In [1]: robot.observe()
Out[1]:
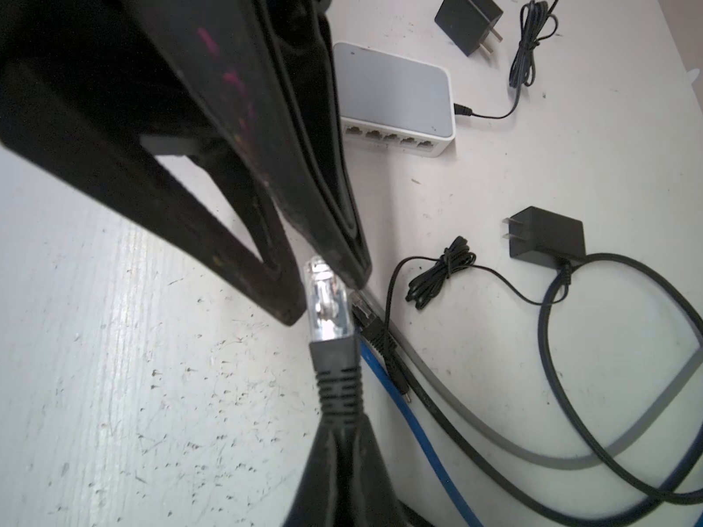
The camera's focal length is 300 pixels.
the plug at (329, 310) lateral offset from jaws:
Left 0.3 centimeters.
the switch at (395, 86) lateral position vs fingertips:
Right 4.3 centimeters.
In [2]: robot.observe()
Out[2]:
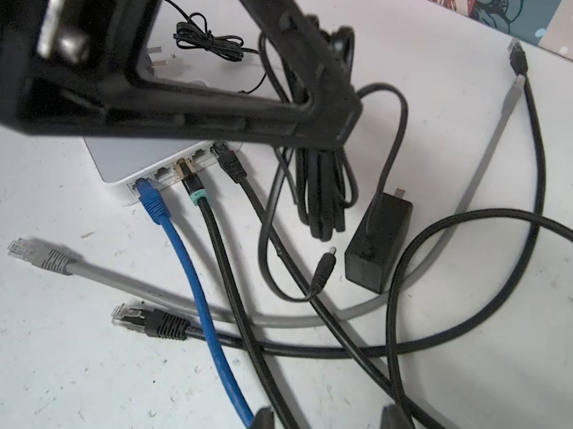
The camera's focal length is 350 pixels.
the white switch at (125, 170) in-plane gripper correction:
Left 13.9 centimeters and up 0.9 centimeters.
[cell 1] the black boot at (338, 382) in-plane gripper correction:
Left 0.1 centimeters and up 2.3 centimeters.
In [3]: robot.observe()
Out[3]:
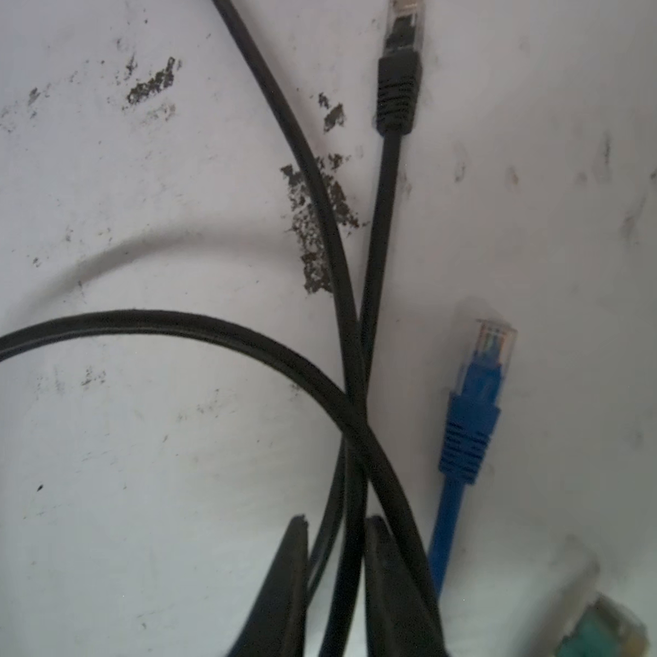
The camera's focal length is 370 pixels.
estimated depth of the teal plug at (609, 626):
10.0 centimeters.
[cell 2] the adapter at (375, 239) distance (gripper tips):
12.7 centimeters.
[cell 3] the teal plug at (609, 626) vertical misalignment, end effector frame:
Down 2.6 centimeters.
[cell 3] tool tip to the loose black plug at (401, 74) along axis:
8.1 centimeters.
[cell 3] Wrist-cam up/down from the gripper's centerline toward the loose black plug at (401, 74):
Up.
